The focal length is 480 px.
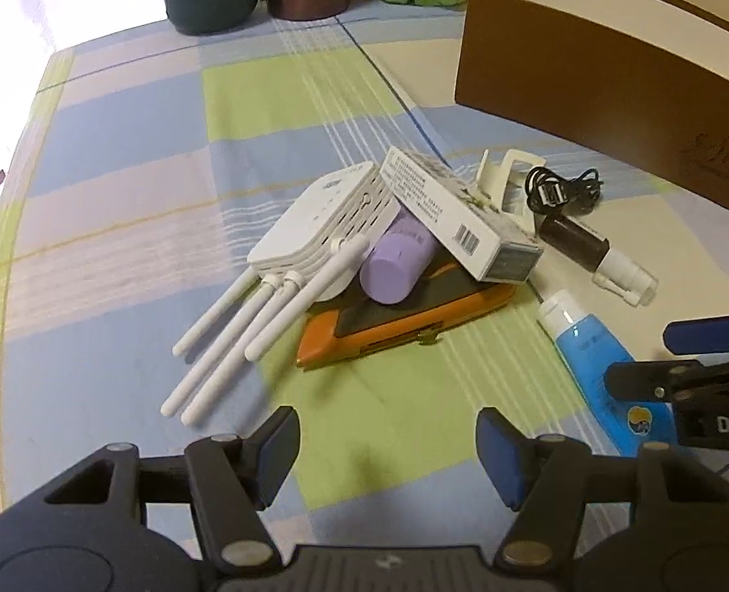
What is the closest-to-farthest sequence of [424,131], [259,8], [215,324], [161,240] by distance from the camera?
[215,324] < [161,240] < [424,131] < [259,8]

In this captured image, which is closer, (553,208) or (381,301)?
(381,301)

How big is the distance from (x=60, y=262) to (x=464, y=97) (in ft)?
1.181

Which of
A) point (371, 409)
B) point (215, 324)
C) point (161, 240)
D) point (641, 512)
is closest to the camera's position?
point (641, 512)

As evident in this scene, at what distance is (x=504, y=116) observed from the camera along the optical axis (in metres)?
0.397

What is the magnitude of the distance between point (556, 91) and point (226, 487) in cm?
38.9

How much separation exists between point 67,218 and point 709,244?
0.517 m

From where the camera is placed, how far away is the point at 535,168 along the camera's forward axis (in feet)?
0.940

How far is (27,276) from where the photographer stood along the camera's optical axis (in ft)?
0.940

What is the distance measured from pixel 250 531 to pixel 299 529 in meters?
0.156

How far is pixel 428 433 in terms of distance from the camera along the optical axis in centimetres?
23.5

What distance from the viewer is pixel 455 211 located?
0.262m

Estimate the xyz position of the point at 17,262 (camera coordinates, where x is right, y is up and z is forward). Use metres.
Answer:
(-0.264, 0.027, 0.293)

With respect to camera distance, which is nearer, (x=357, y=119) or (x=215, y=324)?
(x=215, y=324)

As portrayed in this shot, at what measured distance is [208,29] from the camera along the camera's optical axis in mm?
492

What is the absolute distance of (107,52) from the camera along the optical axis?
48.6 centimetres

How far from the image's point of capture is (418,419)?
24.0cm

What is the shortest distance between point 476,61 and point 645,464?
372 mm

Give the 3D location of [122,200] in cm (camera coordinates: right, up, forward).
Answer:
(-18.6, 7.3, 33.0)

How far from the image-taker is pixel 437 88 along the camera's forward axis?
426mm

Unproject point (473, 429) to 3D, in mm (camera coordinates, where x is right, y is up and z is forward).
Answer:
(56, -69, 237)

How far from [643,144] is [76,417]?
46.4 cm

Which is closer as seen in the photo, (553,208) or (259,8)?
(553,208)
